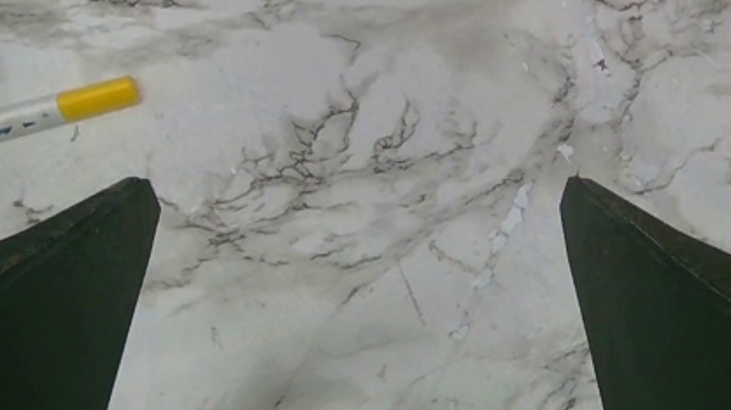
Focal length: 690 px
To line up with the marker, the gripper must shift left.
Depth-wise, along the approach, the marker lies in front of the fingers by four inches.
